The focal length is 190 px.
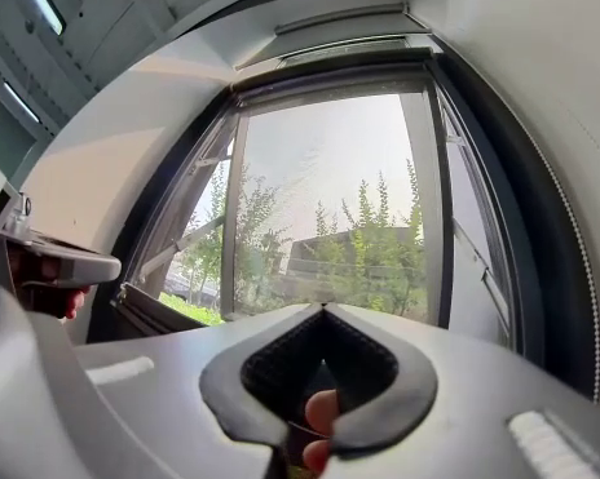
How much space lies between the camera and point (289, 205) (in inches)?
24.16

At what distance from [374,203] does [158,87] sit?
68.2 cm

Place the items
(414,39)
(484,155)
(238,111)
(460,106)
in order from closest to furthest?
(484,155) → (460,106) → (414,39) → (238,111)

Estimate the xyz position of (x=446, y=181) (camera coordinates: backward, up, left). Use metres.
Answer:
(-0.390, 0.135, -0.362)

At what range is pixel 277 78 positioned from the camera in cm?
52.9

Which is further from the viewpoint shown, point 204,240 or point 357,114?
point 204,240

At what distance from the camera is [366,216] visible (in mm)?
525

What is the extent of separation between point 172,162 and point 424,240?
27.99 inches

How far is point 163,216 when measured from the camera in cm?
44.3

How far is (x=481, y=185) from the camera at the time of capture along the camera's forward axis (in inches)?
8.45

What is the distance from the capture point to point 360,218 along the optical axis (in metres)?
0.53

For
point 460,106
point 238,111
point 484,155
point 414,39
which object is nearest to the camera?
point 484,155

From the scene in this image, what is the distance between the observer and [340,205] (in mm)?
552

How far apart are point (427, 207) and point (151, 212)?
0.70 m

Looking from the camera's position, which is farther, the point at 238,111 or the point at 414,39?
the point at 238,111

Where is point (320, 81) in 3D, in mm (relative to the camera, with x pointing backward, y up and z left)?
(-500, 499, -53)

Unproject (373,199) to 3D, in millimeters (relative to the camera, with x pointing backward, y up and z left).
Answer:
(-517, 110, -205)

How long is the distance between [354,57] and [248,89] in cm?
39.0

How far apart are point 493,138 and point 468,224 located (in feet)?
0.62

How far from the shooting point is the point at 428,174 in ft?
1.49

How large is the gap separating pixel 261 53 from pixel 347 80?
0.51m

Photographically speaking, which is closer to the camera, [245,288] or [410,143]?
[410,143]

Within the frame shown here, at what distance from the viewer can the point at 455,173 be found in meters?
0.37
